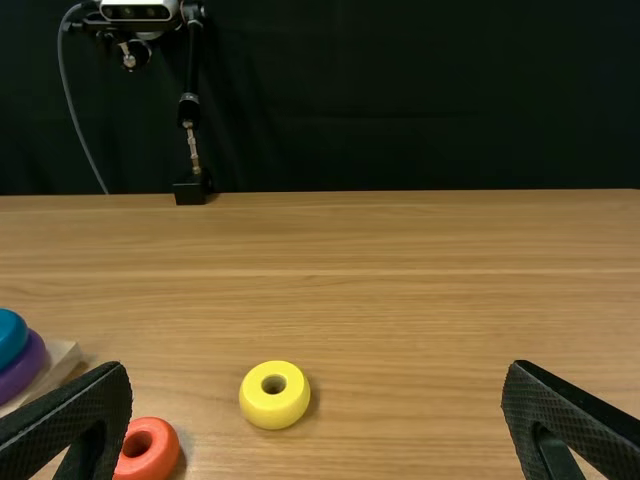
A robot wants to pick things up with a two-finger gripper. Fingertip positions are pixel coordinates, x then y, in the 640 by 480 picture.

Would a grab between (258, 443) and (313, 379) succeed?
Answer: Yes

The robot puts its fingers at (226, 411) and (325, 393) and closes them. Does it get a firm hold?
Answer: Yes

